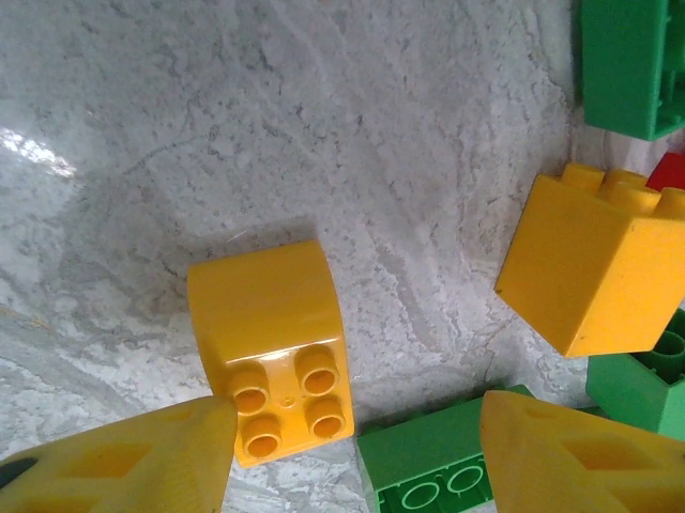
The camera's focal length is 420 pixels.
Query: Suppose the robot picks up the yellow four-stud brick near (273, 347), then the green brick near (428, 481). Which way does its hand move between the picks, left or right?
A: right B: left
Result: A
Query: If we keep only the pixel columns to the left of the yellow four-stud brick near (273, 347)'s center, is the green brick near (428, 481)'s center kept?
A: yes B: no
Result: B
Query: A shout from the camera bounces off each object. Which of the yellow four-stud brick near (273, 347) or the green brick near (428, 481) sends its echo back quicker?
A: the green brick B: the yellow four-stud brick
Result: B
